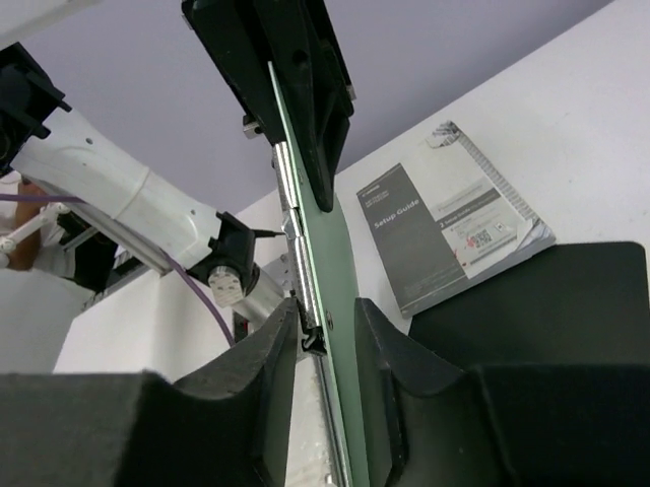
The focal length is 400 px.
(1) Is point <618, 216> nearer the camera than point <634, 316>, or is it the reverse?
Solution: Pretty sure it's point <634, 316>.
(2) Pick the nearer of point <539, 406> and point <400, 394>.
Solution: Point <539, 406> is closer.
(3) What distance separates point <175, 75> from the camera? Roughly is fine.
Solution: Maybe 0.62 m.
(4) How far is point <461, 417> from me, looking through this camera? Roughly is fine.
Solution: It's 0.04 m away.
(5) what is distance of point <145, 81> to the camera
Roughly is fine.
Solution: Close to 0.62 m.
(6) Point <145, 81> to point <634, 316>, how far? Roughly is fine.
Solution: About 0.69 m, straight-line.
